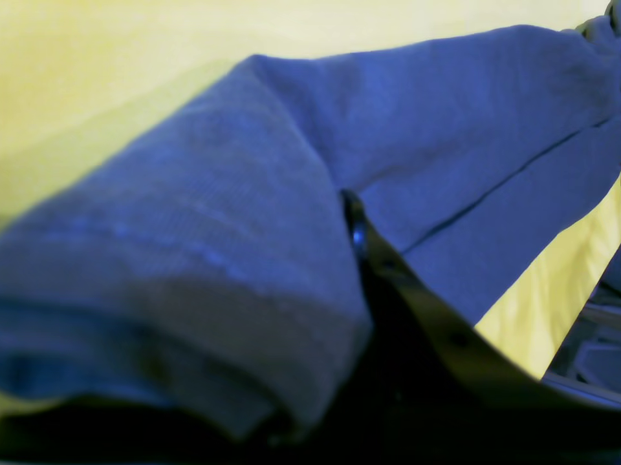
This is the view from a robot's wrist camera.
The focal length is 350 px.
Tell me how far into the scene the spot at (524, 341) sits, measured from the camera. Use mm. A rough figure will do. Leave out the unit.
=> 258
Tell me how far into the scene the spot at (487, 22) sits, measured from the camera. Use mm. A rough figure will do. Leave out the unit.
=> 214
Tell me how far into the scene the spot at (599, 258) sits, measured from the camera. Use mm. A rough figure will do. Leave out the unit.
=> 359
Tell me how far into the scene the spot at (533, 322) sits, measured from the camera. Use mm. A rough figure will do. Leave out the unit.
=> 267
